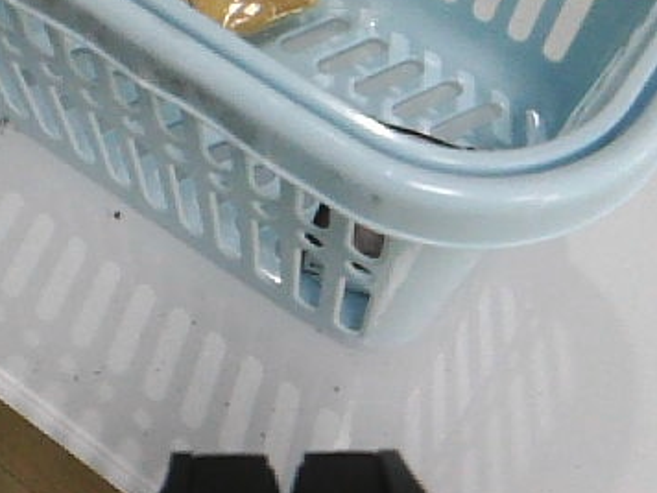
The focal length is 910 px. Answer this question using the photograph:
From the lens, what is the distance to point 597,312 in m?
0.409

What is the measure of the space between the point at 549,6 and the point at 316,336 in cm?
17.9

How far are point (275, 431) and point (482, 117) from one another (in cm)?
18.4

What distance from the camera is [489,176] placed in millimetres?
211

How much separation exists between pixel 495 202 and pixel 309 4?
24.7 centimetres

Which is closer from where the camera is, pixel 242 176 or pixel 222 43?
pixel 222 43

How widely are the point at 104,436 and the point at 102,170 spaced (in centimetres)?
11.4

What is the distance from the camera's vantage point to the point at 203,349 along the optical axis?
38.1 centimetres

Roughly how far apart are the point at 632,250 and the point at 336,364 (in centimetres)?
14.8

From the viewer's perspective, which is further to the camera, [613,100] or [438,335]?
[438,335]

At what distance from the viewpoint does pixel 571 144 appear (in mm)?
218

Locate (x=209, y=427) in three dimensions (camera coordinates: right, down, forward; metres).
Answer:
(-0.049, 0.074, 0.367)

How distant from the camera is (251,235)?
0.336 m

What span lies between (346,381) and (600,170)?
191 mm

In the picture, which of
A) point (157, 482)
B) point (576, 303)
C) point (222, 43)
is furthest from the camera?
point (576, 303)

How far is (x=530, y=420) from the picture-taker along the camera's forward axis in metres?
0.382

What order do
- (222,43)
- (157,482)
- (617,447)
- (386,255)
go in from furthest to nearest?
(617,447) → (157,482) → (386,255) → (222,43)

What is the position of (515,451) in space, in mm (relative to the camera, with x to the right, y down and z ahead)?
(76, 84, 376)

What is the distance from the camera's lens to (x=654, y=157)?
0.737 feet

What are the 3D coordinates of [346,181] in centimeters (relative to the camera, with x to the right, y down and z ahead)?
(0.4, -1.5, 21.1)

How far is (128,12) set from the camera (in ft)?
0.724

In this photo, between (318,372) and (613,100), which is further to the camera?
(318,372)

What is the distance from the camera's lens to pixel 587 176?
21.3 centimetres
